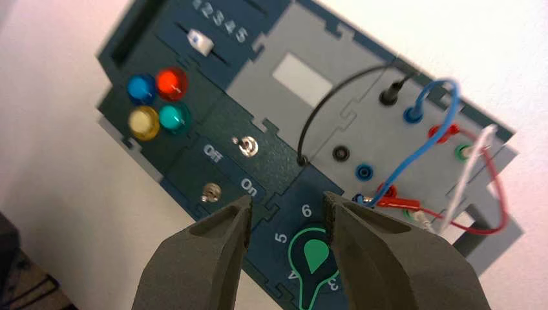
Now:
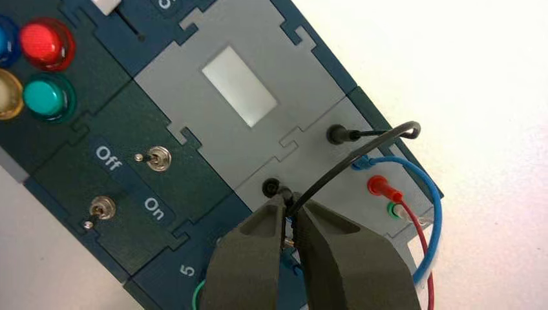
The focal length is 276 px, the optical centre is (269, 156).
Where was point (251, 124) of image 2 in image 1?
[314, 106]
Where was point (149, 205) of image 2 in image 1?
[245, 185]
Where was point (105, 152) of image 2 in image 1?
[210, 149]
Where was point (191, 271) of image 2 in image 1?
[284, 238]
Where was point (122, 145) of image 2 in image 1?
[221, 141]
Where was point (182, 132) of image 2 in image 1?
[263, 122]
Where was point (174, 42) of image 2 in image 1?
[249, 61]
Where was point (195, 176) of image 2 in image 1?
[277, 155]
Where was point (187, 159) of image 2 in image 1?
[269, 143]
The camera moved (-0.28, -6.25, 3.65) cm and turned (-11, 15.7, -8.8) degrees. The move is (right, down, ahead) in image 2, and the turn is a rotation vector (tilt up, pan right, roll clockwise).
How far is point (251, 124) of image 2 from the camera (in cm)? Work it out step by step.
Same point in image 1: (314, 106)
Lens distortion: small
Without the rotation = (314, 106) rotated by (11, -15.7, 8.8) degrees = (250, 51)
Disparity in y = 51 − 124 = -73 px
Pixels from centre = 51 − 156 = -105 px
Depth = (focal length × move down − pixels from centre × move ahead) / disparity = (276 × (-6.25) − (-105) × 3.65) / (-73) = (-1725 − (-383.25)) / (-73) = -1341.75 / (-73) = 18.4 cm
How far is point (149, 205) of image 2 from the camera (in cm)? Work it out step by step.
Same point in image 1: (245, 185)
Lens distortion: small
Without the rotation = (245, 185) rotated by (11, -15.7, 8.8) degrees = (165, 121)
Disparity in y = 121 − 205 = -84 px
Pixels from centre = 121 − 156 = -35 px
Depth = (focal length × move down − pixels from centre × move ahead) / disparity = (276 × (-6.25) − (-35) × 3.65) / (-84) = (-1725 − (-127.75)) / (-84) = -1597.25 / (-84) = 19.0 cm
